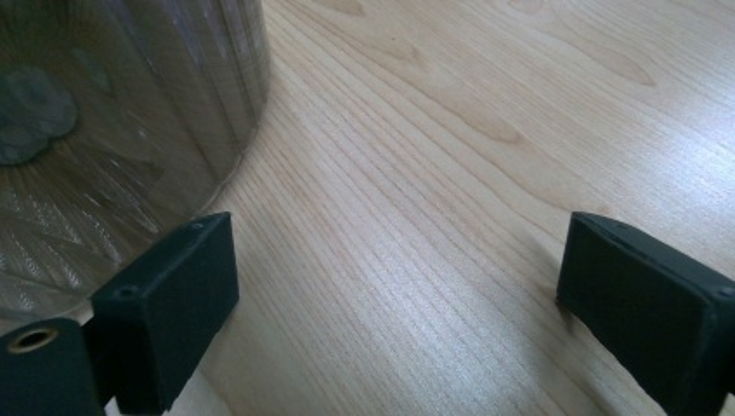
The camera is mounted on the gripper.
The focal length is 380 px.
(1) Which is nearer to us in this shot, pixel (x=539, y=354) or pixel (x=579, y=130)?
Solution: Pixel (x=539, y=354).
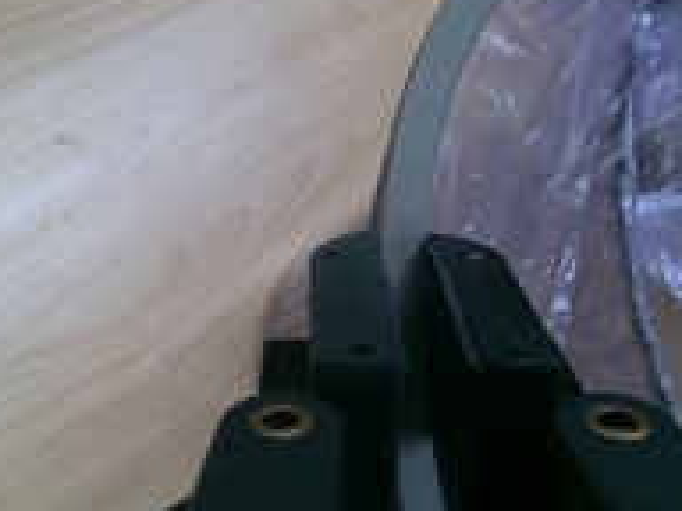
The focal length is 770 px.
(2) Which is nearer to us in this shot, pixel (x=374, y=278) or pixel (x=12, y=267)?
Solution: Pixel (x=374, y=278).
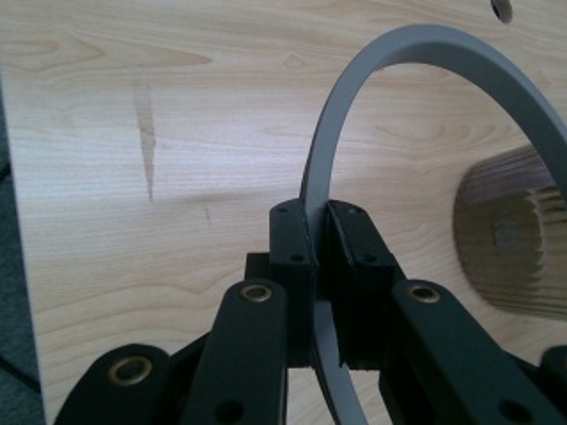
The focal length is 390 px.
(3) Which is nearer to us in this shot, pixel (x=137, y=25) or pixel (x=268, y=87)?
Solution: Pixel (x=137, y=25).
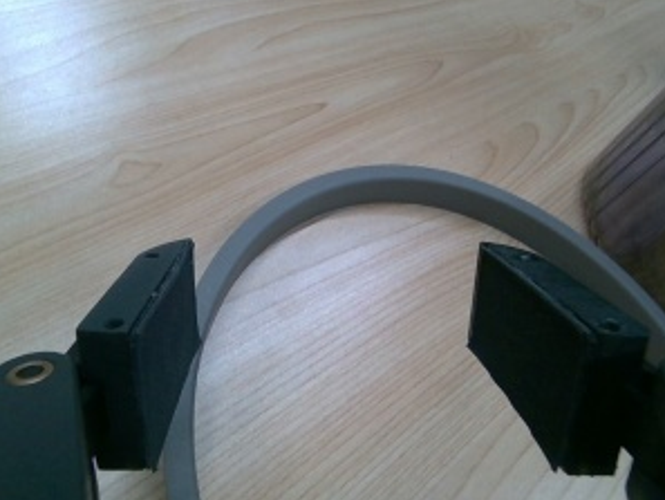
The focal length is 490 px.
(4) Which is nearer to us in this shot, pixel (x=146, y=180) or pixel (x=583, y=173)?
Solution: Pixel (x=146, y=180).
